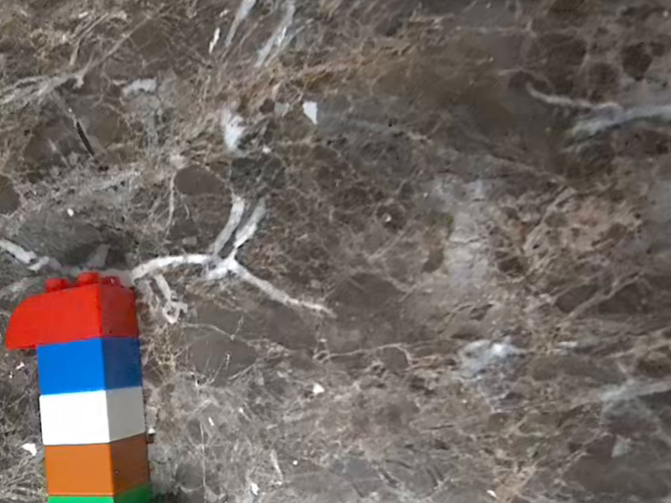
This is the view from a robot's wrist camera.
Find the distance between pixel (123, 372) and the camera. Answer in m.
0.24 m

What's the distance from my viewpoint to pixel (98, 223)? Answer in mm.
264 mm

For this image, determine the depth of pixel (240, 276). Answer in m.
0.25 m

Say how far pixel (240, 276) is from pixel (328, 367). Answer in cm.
5 cm

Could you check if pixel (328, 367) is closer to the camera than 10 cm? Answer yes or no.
No

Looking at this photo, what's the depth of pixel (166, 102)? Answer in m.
0.26 m

